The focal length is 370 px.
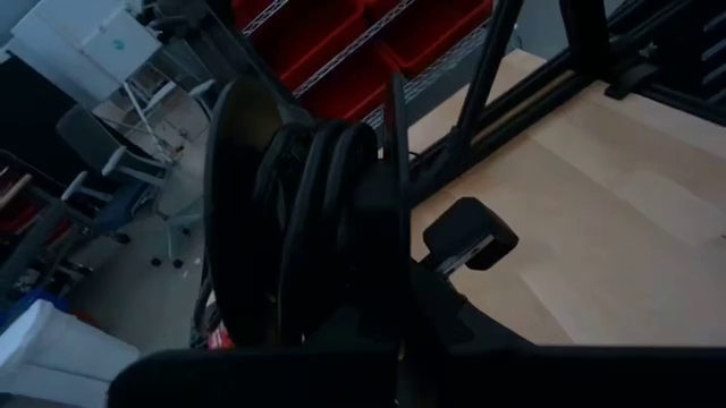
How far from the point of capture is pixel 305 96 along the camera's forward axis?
1.824m

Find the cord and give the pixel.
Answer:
[324,181]

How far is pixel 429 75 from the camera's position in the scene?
185.6cm

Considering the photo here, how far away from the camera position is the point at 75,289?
144.83 inches

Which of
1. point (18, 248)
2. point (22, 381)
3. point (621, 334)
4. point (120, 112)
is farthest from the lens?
point (120, 112)

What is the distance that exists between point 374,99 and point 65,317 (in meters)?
2.035

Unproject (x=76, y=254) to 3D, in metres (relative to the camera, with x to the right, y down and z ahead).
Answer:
(-3.131, 0.516, 3.934)

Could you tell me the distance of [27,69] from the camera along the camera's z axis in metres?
3.536

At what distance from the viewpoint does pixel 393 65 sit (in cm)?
181.0

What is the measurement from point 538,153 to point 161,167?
9.118 feet

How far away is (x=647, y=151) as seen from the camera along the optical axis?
1.282 ft

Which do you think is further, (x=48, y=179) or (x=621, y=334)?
(x=48, y=179)

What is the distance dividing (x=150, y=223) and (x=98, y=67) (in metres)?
1.814

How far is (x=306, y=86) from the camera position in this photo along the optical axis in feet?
5.656

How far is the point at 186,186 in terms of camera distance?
3427mm

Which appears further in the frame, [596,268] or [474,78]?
[474,78]

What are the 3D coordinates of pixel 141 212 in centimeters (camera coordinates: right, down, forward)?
(-164.4, 4.1, 267.2)

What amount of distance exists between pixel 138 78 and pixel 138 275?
7.801 ft
